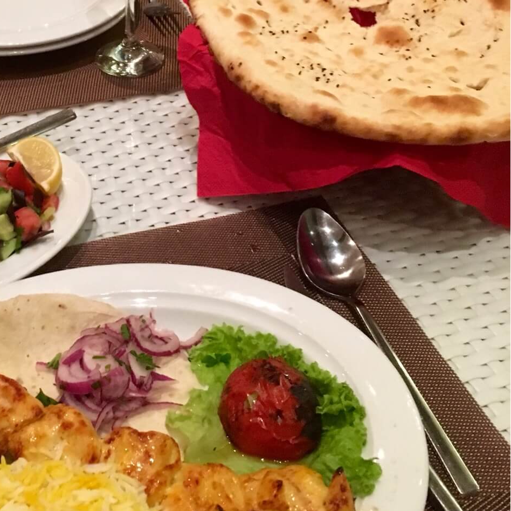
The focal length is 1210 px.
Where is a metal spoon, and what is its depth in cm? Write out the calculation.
Pixel: (345, 284)
Edges: (303, 214), (472, 491)
Span in pixels = √((472 - 303)² + (491 - 214)²) = 324 px
True span ≈ 21.3 cm
Distance from the camera = focal length × true span / span in pixels = 1210 × 21.3 / 324 = 79.5 cm
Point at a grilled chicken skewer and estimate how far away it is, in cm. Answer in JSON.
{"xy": [141, 458], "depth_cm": 66.1}
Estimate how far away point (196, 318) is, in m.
0.745
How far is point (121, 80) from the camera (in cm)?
102.7
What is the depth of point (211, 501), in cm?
64.1
